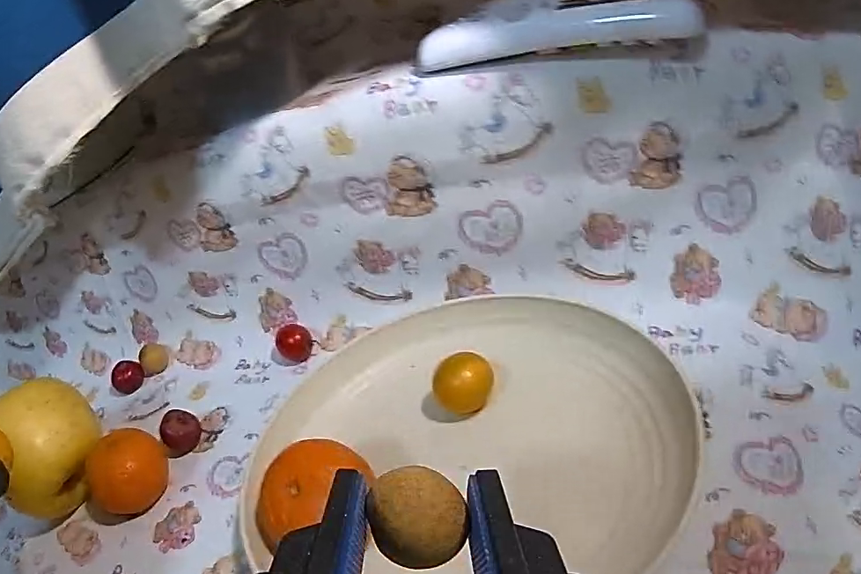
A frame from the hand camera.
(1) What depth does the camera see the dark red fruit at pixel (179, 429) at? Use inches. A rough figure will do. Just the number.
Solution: 12
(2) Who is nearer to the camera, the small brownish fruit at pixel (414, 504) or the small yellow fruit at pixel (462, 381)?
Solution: small brownish fruit
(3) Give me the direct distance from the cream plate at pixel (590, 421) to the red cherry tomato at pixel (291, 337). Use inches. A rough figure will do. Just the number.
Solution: 8
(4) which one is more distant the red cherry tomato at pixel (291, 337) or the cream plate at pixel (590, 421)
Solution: red cherry tomato
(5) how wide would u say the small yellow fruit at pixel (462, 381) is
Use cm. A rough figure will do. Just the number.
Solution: 3
